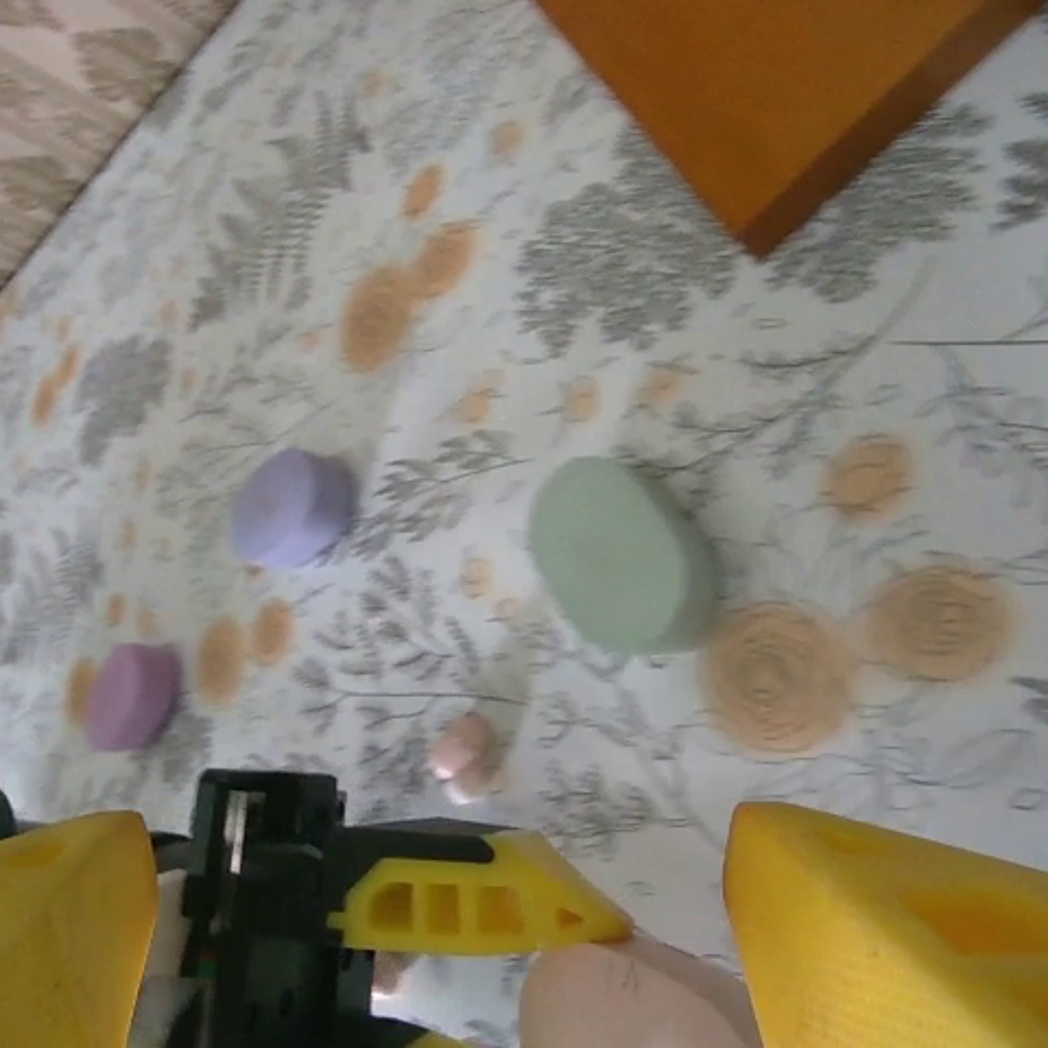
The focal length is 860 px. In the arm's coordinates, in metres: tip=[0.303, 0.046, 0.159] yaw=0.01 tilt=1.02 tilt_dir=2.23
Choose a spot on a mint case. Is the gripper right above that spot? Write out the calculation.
Mint case: pixel (621, 553)
Going straight down, the gripper lands at: (887, 810)
Offset right in the image ≈ -0.047 m
Offset up in the image ≈ 0.065 m
Image right, in the arm's axes = (cos(yaw), sin(yaw)) = (cos(0.01), sin(0.01)) = (1.000, 0.010)
Image up, in the arm's axes = (-sin(yaw), cos(yaw)) = (-0.010, 1.000)
Move = offset right · image right + offset up · image up = -0.047 · (1.000, 0.010) + 0.065 · (-0.010, 1.000) = (-0.048, 0.065) m
New position = tip + move = (0.303, 0.046) + (-0.048, 0.065) = (0.255, 0.111) m
Distance to move = √((-0.048)² + 0.065²) = 0.081 m
Lined up (within 0.02 m)? 0.081 ≥ 0.02, so no
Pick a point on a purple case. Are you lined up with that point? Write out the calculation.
Purple case: pixel (129, 695)
Going straight down, the gripper lands at: (887, 810)
Offset right in the image ≈ -0.319 m
Offset up in the image ≈ 0.052 m
Image right, in the arm's axes = (cos(yaw), sin(yaw)) = (cos(0.01), sin(0.01)) = (1.000, 0.010)
Image up, in the arm's axes = (-sin(yaw), cos(yaw)) = (-0.010, 1.000)
Move = offset right · image right + offset up · image up = -0.319 · (1.000, 0.010) + 0.052 · (-0.010, 1.000) = (-0.320, 0.049) m
New position = tip + move = (0.303, 0.046) + (-0.320, 0.049) = (-0.017, 0.095) m
Distance to move = √((-0.320)² + 0.049²) = 0.324 m
Lined up (within 0.02 m)? 0.324 ≥ 0.02, so no
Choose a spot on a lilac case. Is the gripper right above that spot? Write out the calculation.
Lilac case: pixel (295, 509)
Going straight down, the gripper lands at: (887, 810)
Offset right in the image ≈ -0.189 m
Offset up in the image ≈ 0.112 m
Image right, in the arm's axes = (cos(yaw), sin(yaw)) = (cos(0.01), sin(0.01)) = (1.000, 0.010)
Image up, in the arm's axes = (-sin(yaw), cos(yaw)) = (-0.010, 1.000)
Move = offset right · image right + offset up · image up = -0.189 · (1.000, 0.010) + 0.112 · (-0.010, 1.000) = (-0.190, 0.110) m
New position = tip + move = (0.303, 0.046) + (-0.190, 0.110) = (0.113, 0.156) m
Distance to move = √((-0.190)² + 0.110²) = 0.220 m
Lined up (within 0.02 m)? 0.220 ≥ 0.02, so no
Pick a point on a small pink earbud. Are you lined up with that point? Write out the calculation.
Small pink earbud: pixel (466, 749)
Going straight down, the gripper lands at: (887, 810)
Offset right in the image ≈ -0.120 m
Offset up in the image ≈ 0.019 m
Image right, in the arm's axes = (cos(yaw), sin(yaw)) = (cos(0.01), sin(0.01)) = (1.000, 0.010)
Image up, in the arm's axes = (-sin(yaw), cos(yaw)) = (-0.010, 1.000)
Move = offset right · image right + offset up · image up = -0.120 · (1.000, 0.010) + 0.019 · (-0.010, 1.000) = (-0.120, 0.018) m
New position = tip + move = (0.303, 0.046) + (-0.120, 0.018) = (0.183, 0.064) m
Distance to move = √((-0.120)² + 0.018²) = 0.121 m
Lined up (within 0.02 m)? 0.121 ≥ 0.02, so no
